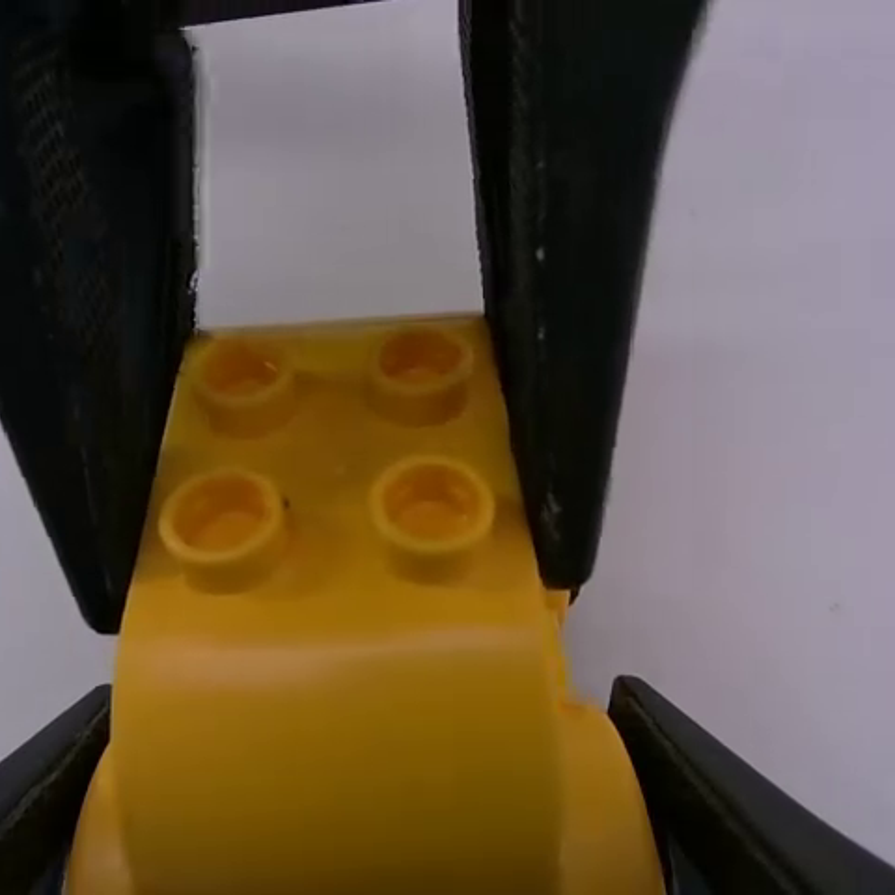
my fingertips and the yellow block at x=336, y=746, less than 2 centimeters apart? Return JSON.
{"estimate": false}
